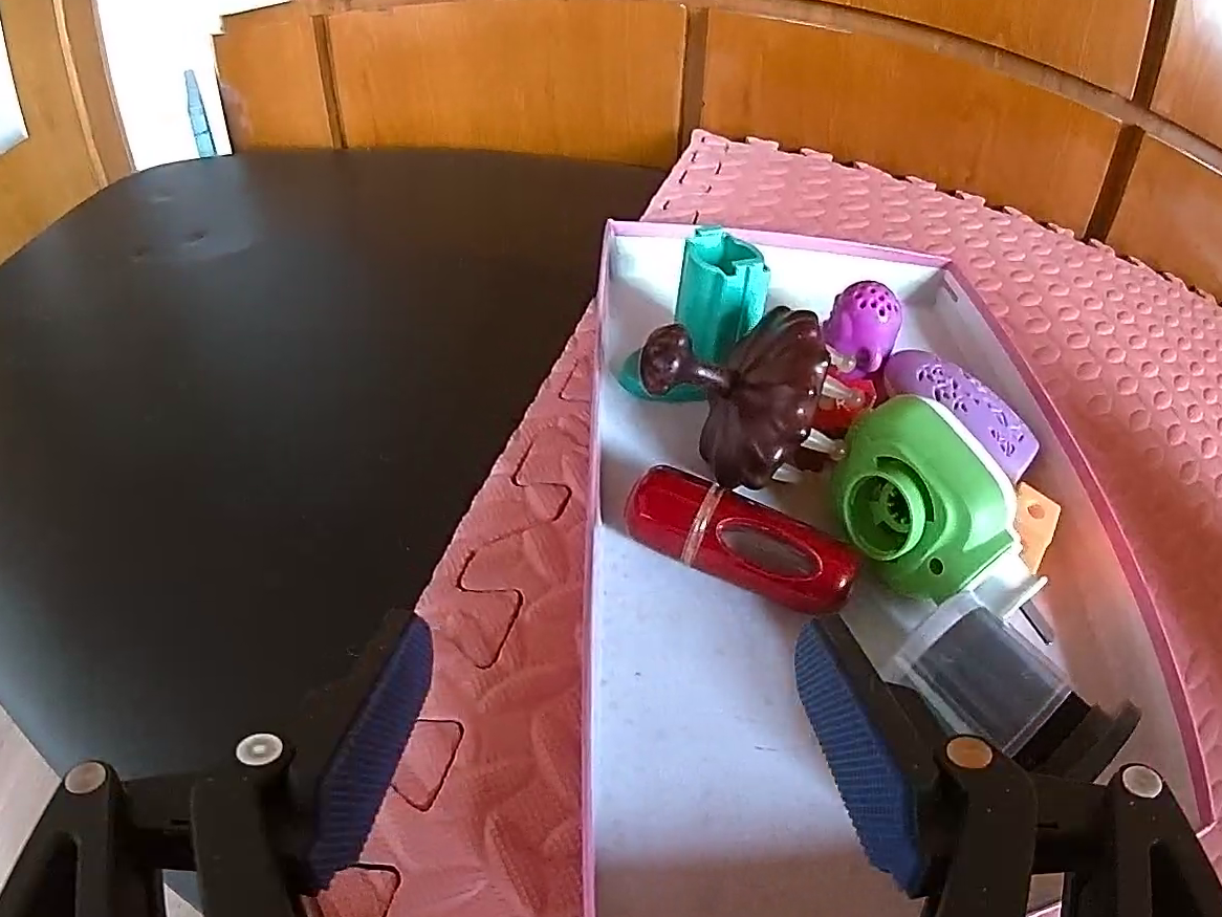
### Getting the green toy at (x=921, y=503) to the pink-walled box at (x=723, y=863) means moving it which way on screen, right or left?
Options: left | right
left

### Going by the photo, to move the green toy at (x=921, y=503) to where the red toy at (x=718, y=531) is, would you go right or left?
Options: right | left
left

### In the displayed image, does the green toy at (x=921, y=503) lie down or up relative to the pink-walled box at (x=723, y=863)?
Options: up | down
up

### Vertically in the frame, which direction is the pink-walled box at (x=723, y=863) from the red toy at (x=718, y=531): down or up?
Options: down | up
down

